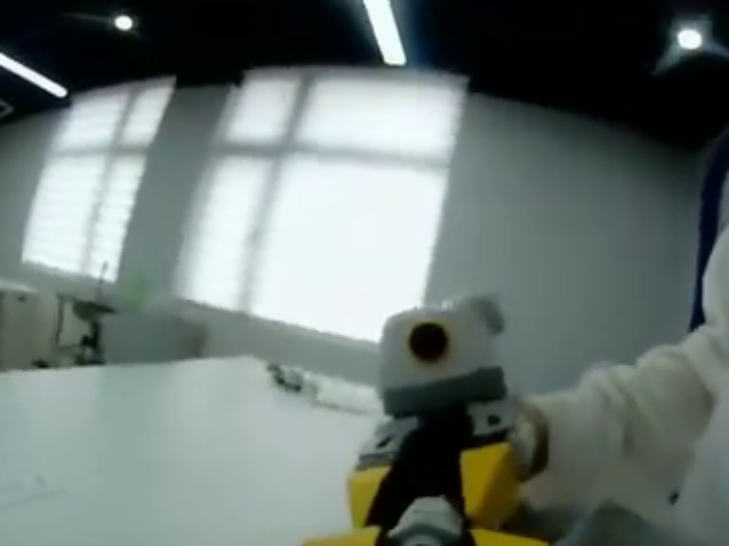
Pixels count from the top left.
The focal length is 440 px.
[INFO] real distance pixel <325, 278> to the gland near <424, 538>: 100.6 in.
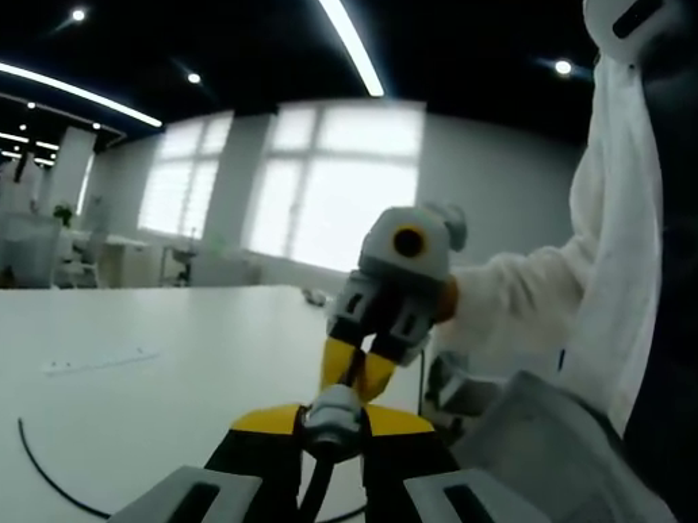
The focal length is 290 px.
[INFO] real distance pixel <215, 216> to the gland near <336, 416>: 133.7 in.
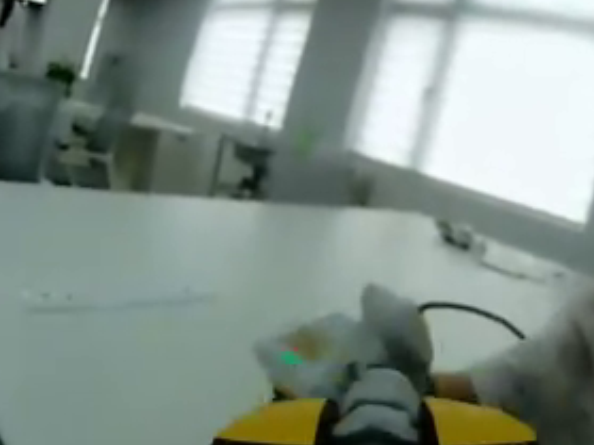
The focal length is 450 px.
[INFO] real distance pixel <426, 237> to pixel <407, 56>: 63.8 in.
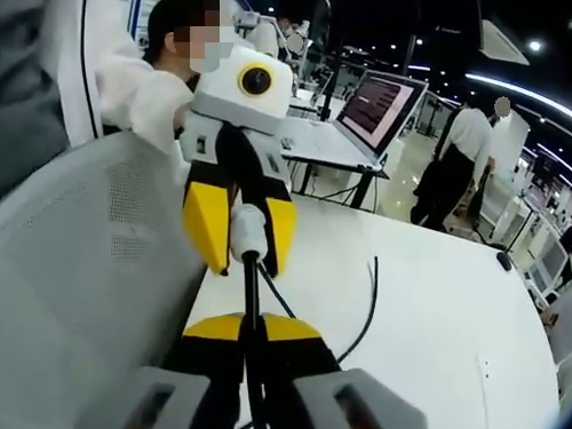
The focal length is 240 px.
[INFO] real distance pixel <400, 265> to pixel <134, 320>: 20.7 in.
